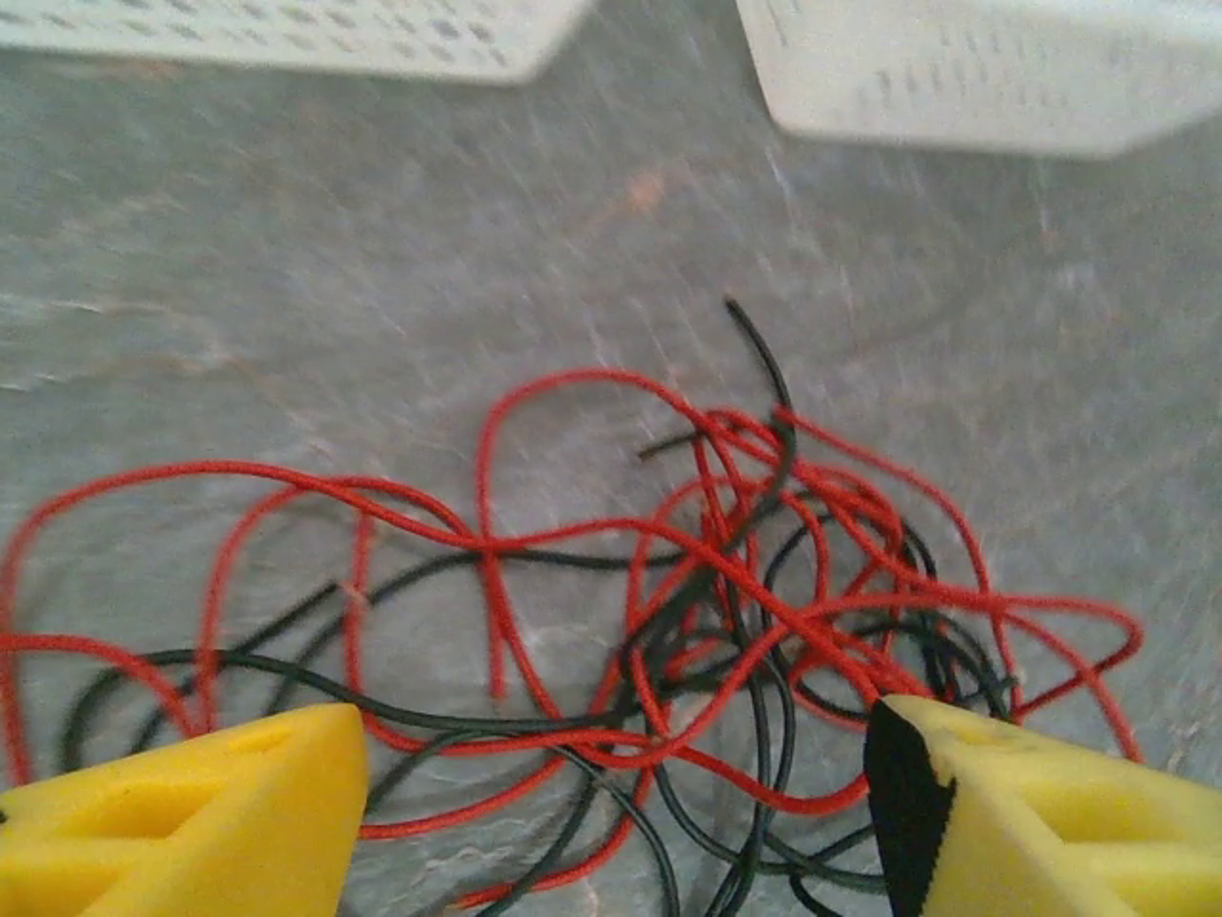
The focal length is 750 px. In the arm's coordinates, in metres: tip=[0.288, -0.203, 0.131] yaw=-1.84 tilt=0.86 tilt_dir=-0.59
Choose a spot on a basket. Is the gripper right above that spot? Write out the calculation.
Basket: pixel (1072, 77)
Going straight down, the gripper lands at: (467, 737)
Offset right in the image ≈ 0.194 m
Offset up in the image ≈ 0.221 m
Image right, in the arm's axes = (cos(yaw), sin(yaw)) = (cos(-1.84), sin(-1.84)) = (-0.266, -0.964)
Image up, in the arm's axes = (-sin(yaw), cos(yaw)) = (0.964, -0.266)
Move = offset right × image right + offset up × image up = 0.194 × (-0.266, -0.964) + 0.221 × (0.964, -0.266) = (0.161, -0.246) m
Target = tip + move = (0.288, -0.203) + (0.161, -0.246) = (0.449, -0.449) m
Distance to move = √(0.161² + (-0.246)²) = 0.294 m
Lined up (within 0.02 m)? 0.294 ≥ 0.02, so no
